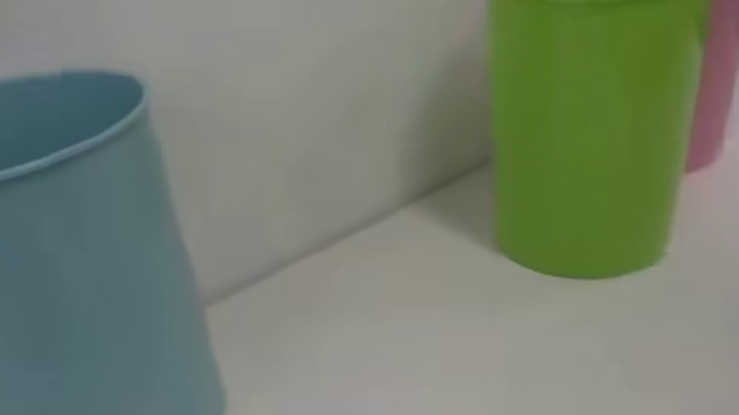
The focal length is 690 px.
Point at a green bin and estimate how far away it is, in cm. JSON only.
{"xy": [592, 109], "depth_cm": 48.1}
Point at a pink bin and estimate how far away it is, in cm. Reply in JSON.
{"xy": [725, 42], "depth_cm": 61.9}
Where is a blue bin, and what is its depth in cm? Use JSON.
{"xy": [63, 277], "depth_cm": 33.3}
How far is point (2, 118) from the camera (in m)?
0.422
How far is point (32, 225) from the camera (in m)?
0.312
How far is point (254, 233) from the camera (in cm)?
59.6
